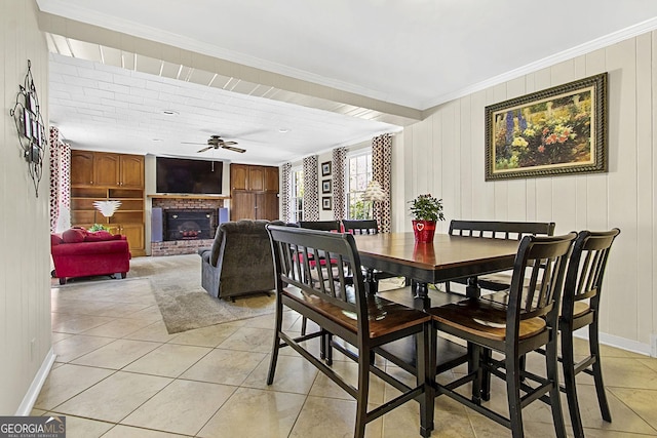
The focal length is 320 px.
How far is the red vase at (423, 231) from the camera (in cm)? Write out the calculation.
Edge pixels: (412, 228), (435, 228)
Actual size ≈ 15.4 cm
Apparent size = 435 - 412 = 23 px
Depth = focal length * actual size / apparent size = 320 * 15.4 / 23 = 214.3 cm
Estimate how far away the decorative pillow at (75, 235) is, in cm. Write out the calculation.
Edge pixels: (61, 235), (85, 235)
Actual size ≈ 36.9 cm
Apparent size = 85 - 61 = 24 px
Depth = focal length * actual size / apparent size = 320 * 36.9 / 24 = 492.0 cm
